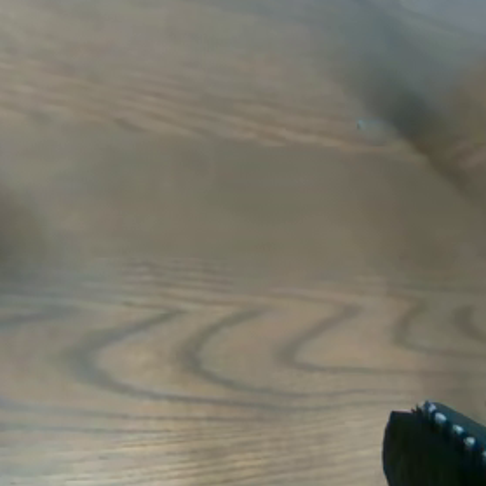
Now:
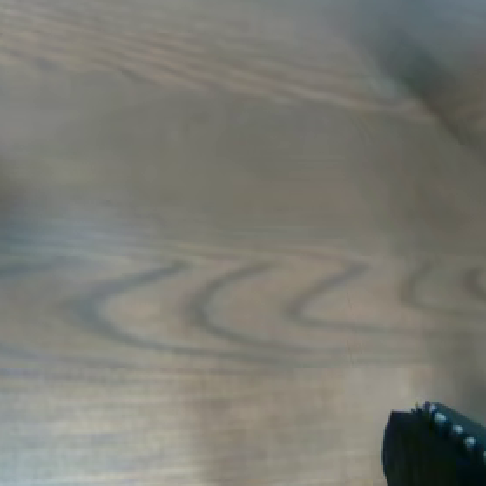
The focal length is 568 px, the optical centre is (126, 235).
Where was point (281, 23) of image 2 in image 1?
[270, 69]
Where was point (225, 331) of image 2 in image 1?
[220, 378]
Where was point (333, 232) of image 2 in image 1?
[326, 275]
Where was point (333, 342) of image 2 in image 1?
[328, 386]
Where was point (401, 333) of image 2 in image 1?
[396, 375]
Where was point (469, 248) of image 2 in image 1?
[461, 286]
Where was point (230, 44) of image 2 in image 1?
[221, 91]
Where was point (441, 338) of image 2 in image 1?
[436, 379]
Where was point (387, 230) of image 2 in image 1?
[379, 271]
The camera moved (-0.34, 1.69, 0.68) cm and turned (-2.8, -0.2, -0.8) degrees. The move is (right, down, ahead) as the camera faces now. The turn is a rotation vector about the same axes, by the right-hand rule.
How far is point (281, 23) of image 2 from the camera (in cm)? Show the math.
Same point in image 1: (270, 69)
Lens distortion: small
With the camera's turn undone = (270, 69) rotated by (2.8, 0.2, 0.8) degrees = (277, 40)
Disparity in y = 40 − 23 = 17 px
Pixels from centre = 40 − 235 = -195 px
Depth = (focal length × move down − pixels from centre × move ahead) ÷ disparity = (568 × 1.69 − (-195) × 0.68) ÷ 17 = (959.92 − (-132.6)) ÷ 17 = 1092.52 ÷ 17 = 64.3 cm
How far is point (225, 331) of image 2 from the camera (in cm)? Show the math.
Same point in image 1: (220, 378)
Lens distortion: small
With the camera's turn undone = (220, 378) rotated by (2.8, 0.2, 0.8) degrees = (219, 350)
Disparity in y = 350 − 331 = 19 px
Pixels from centre = 350 − 235 = 115 px
Depth = (focal length × move down − pixels from centre × move ahead) ÷ disparity = (568 × 1.69 − 115 × 0.68) ÷ 19 = (959.92 − 78.2) ÷ 19 = 881.72 ÷ 19 = 46.4 cm
